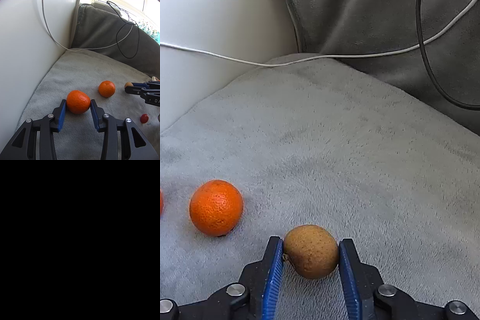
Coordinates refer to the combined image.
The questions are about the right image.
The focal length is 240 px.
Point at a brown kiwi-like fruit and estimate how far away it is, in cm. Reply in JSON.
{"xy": [312, 256], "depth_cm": 11.1}
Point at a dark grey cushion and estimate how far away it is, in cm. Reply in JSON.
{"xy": [443, 17], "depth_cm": 13.7}
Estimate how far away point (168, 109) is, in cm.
22.1
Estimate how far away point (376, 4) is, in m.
0.170
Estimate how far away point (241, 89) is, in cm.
23.8
